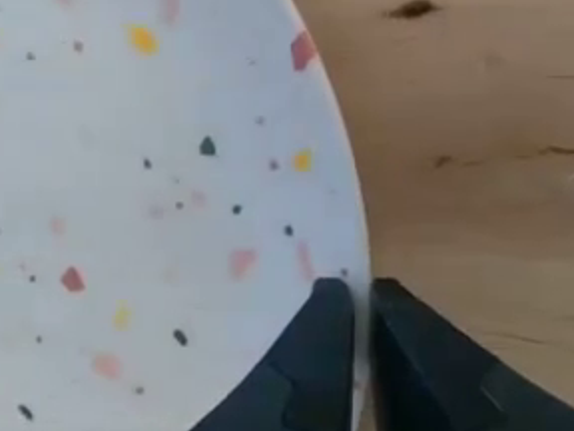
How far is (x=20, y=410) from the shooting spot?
149mm

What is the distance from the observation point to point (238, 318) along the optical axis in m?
0.13

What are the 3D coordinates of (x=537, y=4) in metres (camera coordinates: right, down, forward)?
(0.041, -0.034, 0.104)

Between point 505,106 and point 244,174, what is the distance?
0.05 meters

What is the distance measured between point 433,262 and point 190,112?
0.05m

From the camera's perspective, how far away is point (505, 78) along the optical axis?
0.11m

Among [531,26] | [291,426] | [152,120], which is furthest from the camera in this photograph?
[152,120]

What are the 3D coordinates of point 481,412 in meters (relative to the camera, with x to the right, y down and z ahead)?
(0.019, 0.019, 0.064)

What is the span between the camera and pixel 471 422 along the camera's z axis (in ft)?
0.20

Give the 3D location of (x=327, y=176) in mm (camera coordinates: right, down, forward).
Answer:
(7, -7, 113)

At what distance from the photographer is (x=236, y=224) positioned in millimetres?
123

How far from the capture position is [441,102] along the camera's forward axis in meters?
0.11

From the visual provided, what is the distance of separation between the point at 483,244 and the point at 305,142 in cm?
3.6

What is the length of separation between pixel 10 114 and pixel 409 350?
10.0cm

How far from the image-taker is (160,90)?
124mm

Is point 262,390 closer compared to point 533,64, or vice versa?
point 262,390

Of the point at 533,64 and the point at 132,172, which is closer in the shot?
the point at 533,64

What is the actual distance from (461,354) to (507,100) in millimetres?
50

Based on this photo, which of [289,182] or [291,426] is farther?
[289,182]

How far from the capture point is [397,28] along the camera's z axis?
111 mm

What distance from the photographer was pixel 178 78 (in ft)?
0.40

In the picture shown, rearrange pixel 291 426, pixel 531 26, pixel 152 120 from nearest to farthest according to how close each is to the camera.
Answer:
pixel 291 426, pixel 531 26, pixel 152 120
